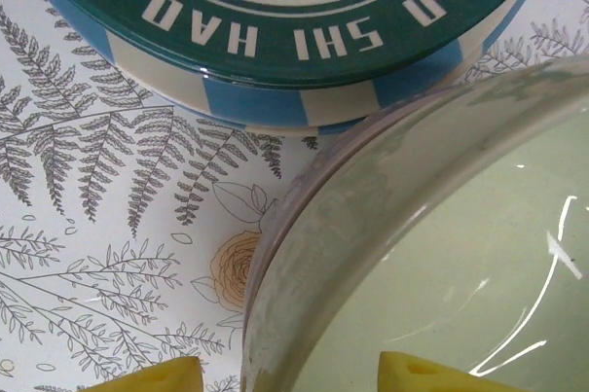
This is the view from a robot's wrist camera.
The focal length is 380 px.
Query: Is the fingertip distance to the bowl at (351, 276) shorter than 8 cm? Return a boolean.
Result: true
